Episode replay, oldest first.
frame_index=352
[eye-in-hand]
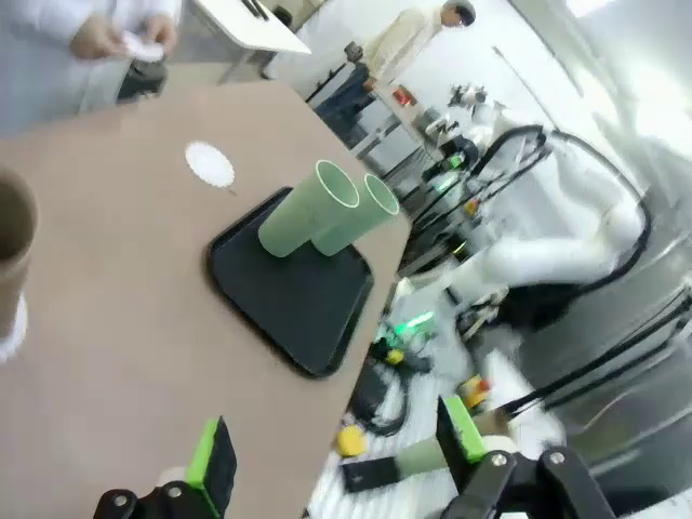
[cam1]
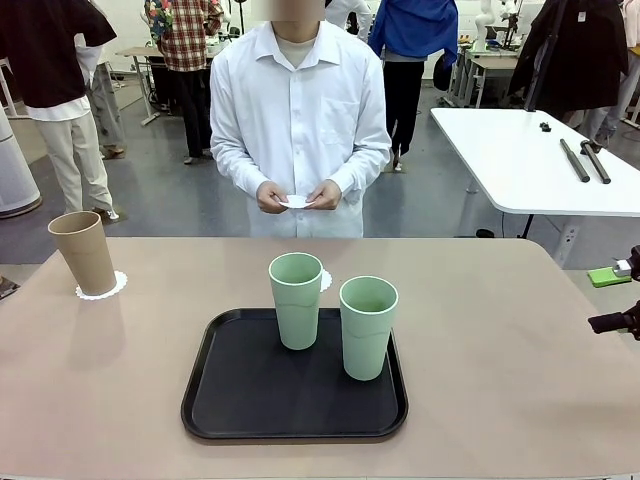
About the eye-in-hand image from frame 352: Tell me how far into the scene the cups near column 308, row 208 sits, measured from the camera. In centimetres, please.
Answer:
55.5 cm
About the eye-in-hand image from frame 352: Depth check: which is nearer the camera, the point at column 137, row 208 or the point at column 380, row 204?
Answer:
The point at column 137, row 208
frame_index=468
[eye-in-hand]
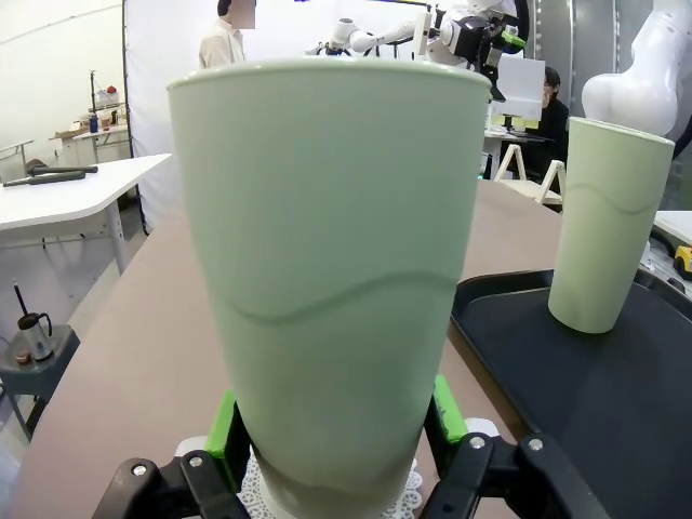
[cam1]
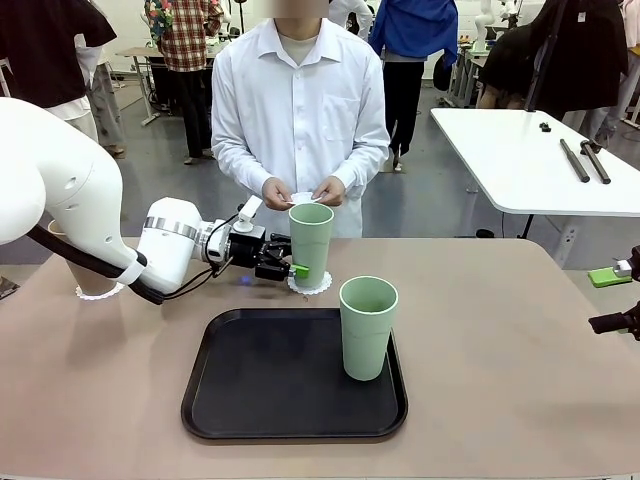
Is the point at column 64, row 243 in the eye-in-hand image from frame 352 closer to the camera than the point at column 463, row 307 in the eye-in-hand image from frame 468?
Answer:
No
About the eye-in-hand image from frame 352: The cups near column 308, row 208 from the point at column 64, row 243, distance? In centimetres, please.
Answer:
33.0 cm
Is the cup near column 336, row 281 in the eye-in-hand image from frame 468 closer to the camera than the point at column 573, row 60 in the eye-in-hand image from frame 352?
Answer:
Yes
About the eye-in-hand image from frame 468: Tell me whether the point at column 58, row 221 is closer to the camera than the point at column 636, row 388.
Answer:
No
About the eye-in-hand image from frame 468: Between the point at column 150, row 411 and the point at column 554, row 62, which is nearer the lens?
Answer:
The point at column 150, row 411
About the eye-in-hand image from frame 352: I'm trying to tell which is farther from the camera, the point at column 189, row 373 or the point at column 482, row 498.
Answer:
The point at column 189, row 373
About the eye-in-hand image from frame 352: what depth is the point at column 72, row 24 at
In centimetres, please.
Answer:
34.2 cm
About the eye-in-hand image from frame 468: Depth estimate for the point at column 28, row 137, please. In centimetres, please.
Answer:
343.4 cm
